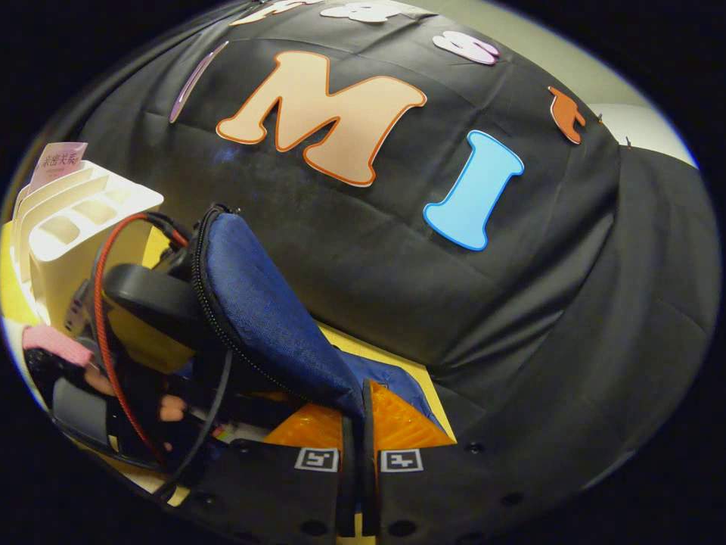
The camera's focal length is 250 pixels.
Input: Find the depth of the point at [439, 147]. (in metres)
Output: 0.417
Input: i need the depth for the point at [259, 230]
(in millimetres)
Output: 468
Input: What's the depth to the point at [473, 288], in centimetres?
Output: 50.7
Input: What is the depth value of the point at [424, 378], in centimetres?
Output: 52.7
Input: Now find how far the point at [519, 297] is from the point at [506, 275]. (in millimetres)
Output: 92
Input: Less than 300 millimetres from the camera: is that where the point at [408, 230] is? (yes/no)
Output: No
